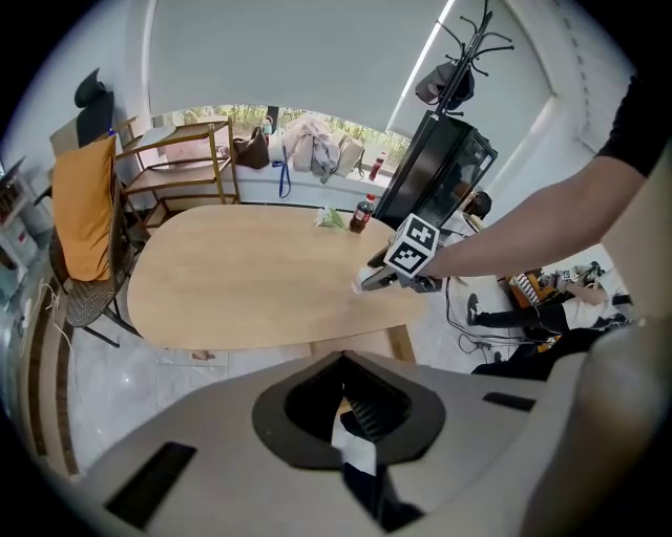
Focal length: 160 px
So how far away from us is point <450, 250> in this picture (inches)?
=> Depth: 10.2in.
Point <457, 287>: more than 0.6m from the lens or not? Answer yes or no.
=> Yes.
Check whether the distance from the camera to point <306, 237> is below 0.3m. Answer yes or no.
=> No.
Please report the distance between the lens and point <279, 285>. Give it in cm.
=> Maybe 39.4cm.
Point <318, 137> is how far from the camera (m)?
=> About 0.813m from the camera.
